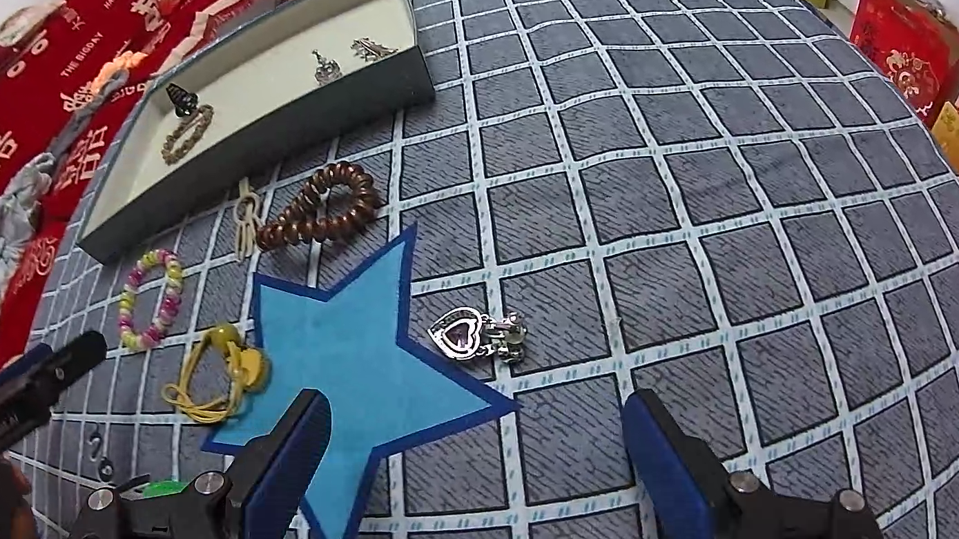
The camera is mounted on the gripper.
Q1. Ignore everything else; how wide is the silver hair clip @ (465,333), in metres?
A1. 0.015 m

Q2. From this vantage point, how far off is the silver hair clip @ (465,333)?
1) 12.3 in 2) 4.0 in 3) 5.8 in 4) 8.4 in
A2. 3

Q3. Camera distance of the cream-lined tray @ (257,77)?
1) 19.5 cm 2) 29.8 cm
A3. 2

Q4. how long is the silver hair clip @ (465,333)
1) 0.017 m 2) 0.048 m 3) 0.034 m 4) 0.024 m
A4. 3

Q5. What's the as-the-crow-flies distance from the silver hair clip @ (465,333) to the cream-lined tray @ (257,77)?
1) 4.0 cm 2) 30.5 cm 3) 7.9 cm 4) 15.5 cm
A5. 2

